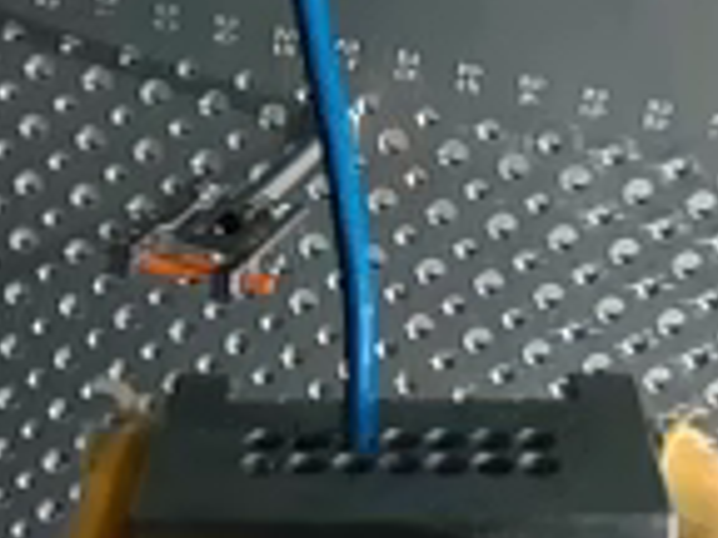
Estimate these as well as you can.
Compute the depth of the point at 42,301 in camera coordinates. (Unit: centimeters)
52.0 cm
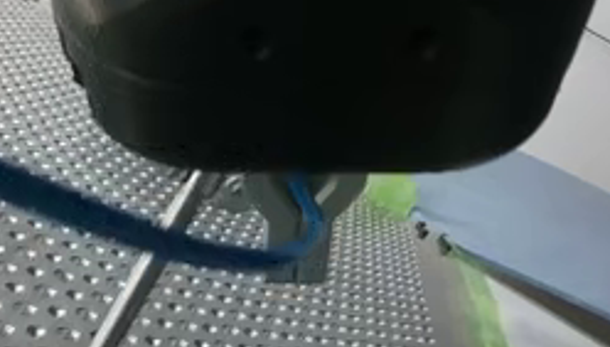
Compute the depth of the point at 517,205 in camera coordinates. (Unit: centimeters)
108.4 cm
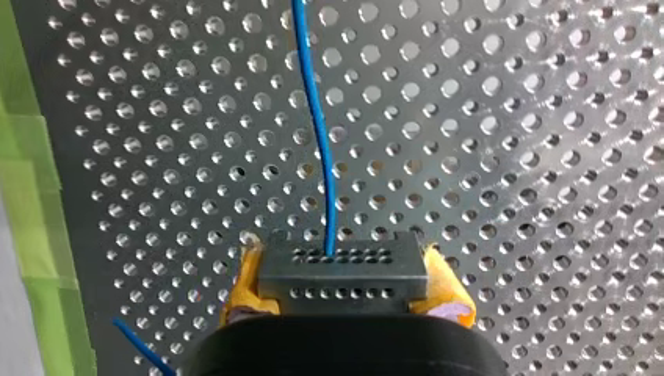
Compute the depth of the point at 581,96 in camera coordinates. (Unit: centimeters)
23.5 cm
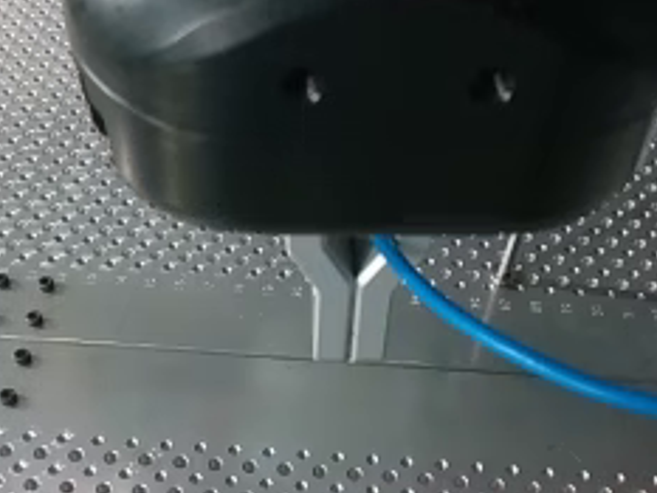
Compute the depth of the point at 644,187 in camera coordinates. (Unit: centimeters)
66.7 cm
